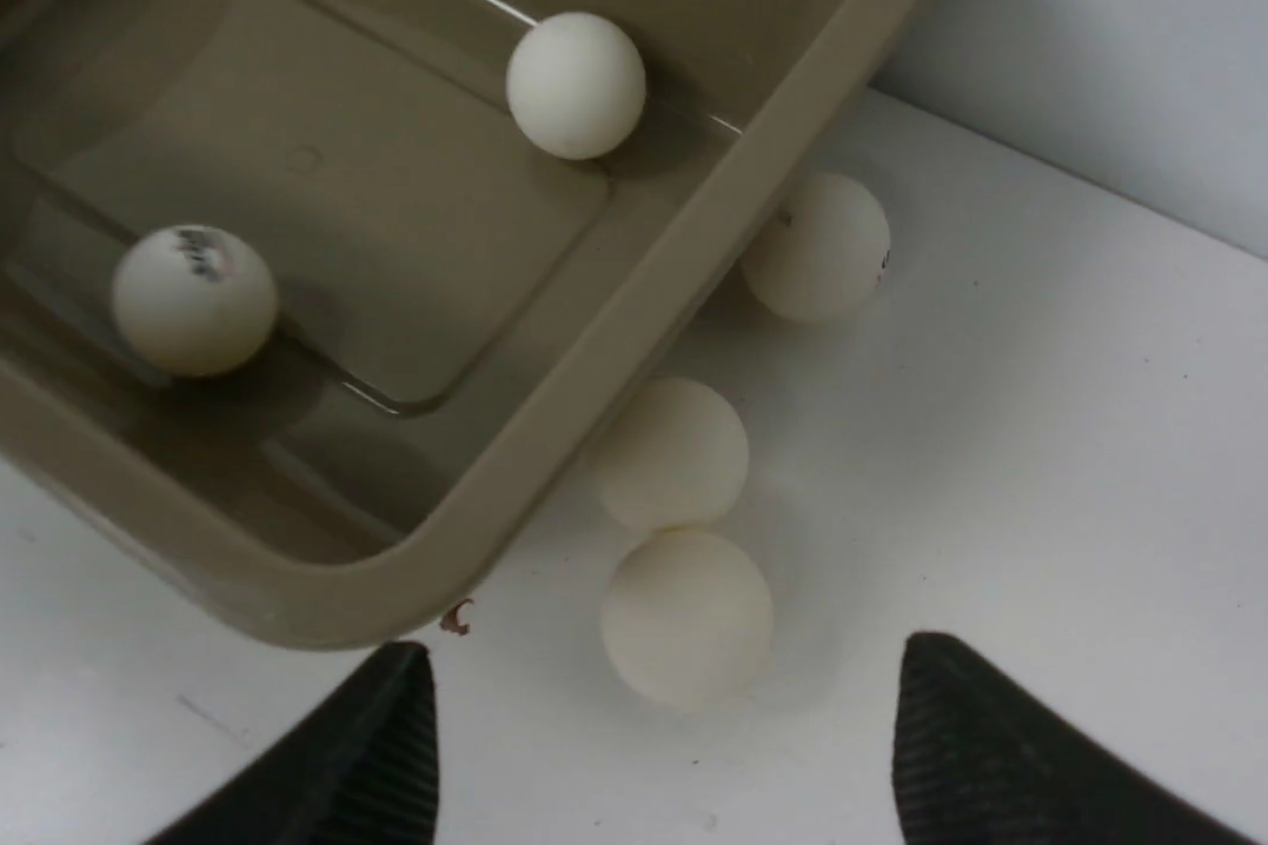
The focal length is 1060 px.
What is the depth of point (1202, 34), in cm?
27.1
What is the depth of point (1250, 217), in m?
0.310
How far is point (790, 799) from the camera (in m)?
0.256
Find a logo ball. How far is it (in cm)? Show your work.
Location: (193, 300)
Opposite edges: (143, 238), (245, 361)
Size in the image = √((245 − 143)² + (361 − 238)²) = 160 px
True size ≈ 4.0 cm
Depth = focal length × true size ÷ size in the image = 1060 × 4.0 ÷ 160 = 26.5 cm
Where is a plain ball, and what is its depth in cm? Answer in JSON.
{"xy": [573, 82], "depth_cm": 30.4}
